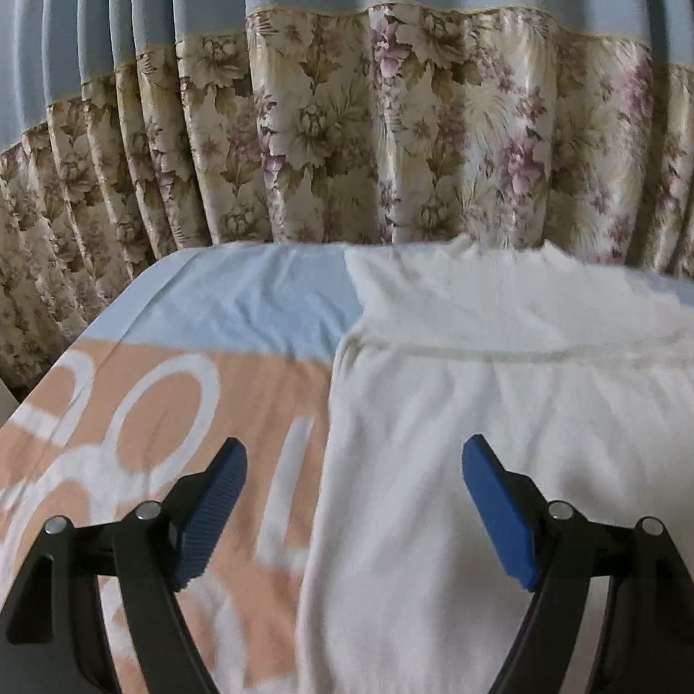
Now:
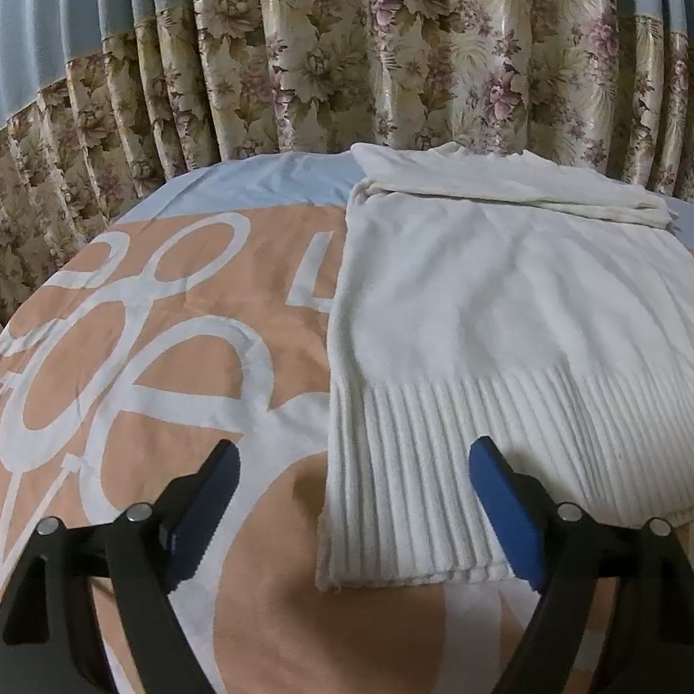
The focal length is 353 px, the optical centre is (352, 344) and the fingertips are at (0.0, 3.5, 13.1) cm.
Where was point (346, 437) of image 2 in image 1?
out of view
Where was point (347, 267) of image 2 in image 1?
[325, 511]
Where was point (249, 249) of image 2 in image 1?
[216, 438]
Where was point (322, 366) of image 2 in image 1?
[293, 650]
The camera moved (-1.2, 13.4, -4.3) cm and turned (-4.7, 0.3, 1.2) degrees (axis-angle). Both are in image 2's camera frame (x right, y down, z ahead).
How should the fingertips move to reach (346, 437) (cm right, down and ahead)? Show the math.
Same point in image 1: out of view, so can't triangulate
Depth: about 14.3 cm
Right of the camera = (x - centre x) * depth / focal length = (346 - 352) * 14.3 / 353 = -0.2 cm
Down from the camera = (y - centre y) * depth / focal length = (437 - 344) * 14.3 / 353 = 3.8 cm
Offset = (right, down, depth) - fingertips = (-0.2, 3.8, 14.3) - (0.0, 3.5, 13.1) = (-0.2, 0.3, 1.2) cm
Is that point where the fingertips would close? maybe
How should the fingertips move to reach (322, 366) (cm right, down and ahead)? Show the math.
Same point in image 1: (293, 650)
Lens distortion: too large to triangulate
Depth: about 18.3 cm
Right of the camera = (x - centre x) * depth / focal length = (322 - 352) * 18.3 / 353 = -1.6 cm
Down from the camera = (y - centre y) * depth / focal length = (366 - 344) * 18.3 / 353 = 1.1 cm
Offset = (right, down, depth) - fingertips = (-1.6, 1.1, 18.3) - (0.0, 3.5, 13.1) = (-1.6, -2.4, 5.2) cm
Is that point where the fingertips would close? no
